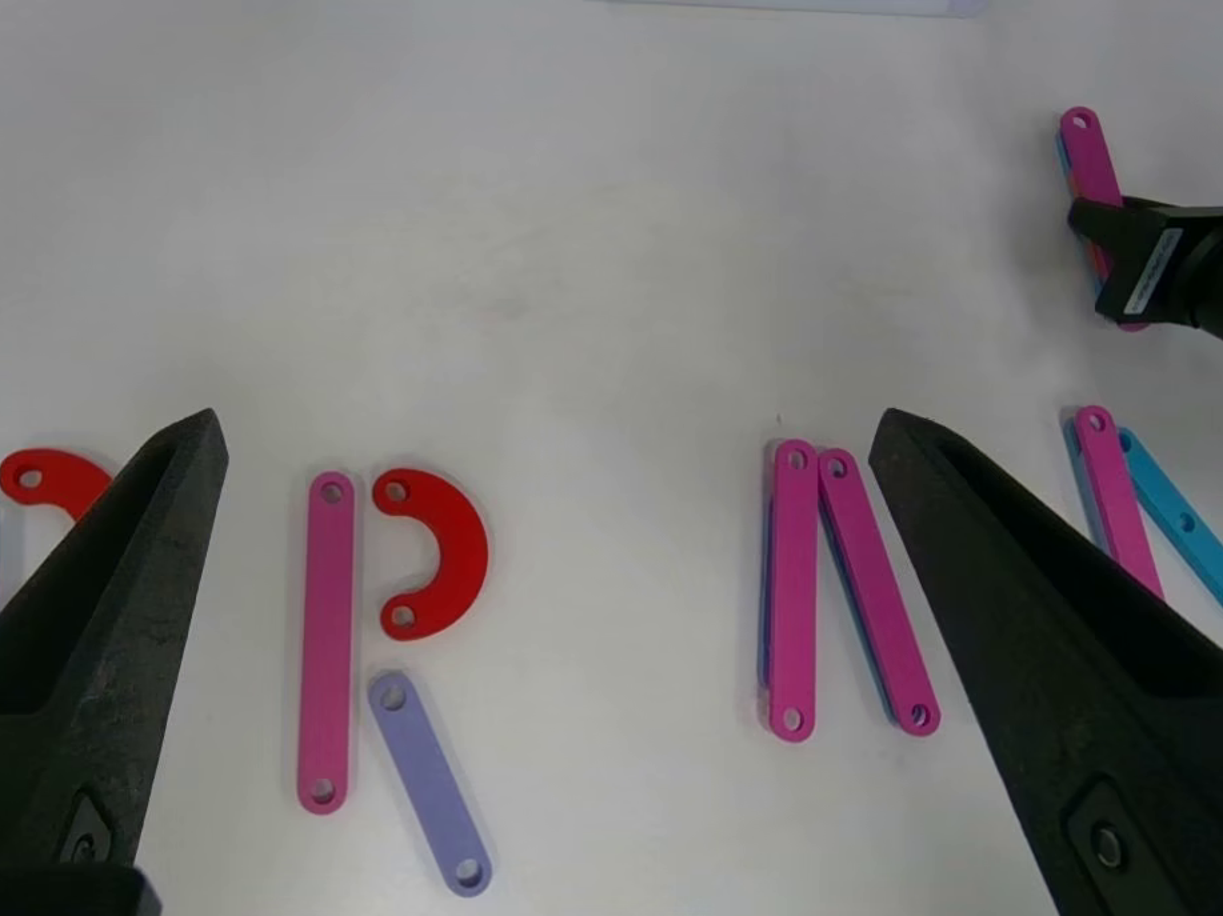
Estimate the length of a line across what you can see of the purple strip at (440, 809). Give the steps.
Physical size ≈ 9.0 cm
Edges: (382, 673), (477, 894)
Size in pixels = √((477 − 382)² + (894 − 673)²) = 241 px
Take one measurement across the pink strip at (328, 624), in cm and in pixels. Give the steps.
Physical size ≈ 12.9 cm
Edges: (321, 814), (335, 473)
Size in pixels = √((335 − 321)² + (814 − 473)²) = 341 px
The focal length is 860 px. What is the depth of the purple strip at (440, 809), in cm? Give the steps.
Distance = focal length × physical size ÷ size in pixels = 860 × 9.0 ÷ 241 = 32.1 cm
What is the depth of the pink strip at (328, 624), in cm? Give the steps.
Distance = focal length × physical size ÷ size in pixels = 860 × 12.9 ÷ 341 = 32.5 cm
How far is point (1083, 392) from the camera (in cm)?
44.0
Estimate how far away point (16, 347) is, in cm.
33.7
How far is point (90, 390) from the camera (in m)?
0.339
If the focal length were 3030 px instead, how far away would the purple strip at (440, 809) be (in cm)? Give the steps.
Distance = focal length × physical size ÷ size in pixels = 3030 × 9.0 ÷ 241 = 113.2 cm
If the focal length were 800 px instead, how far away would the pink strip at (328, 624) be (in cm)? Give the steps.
Distance = focal length × physical size ÷ size in pixels = 800 × 12.9 ÷ 341 = 30.3 cm
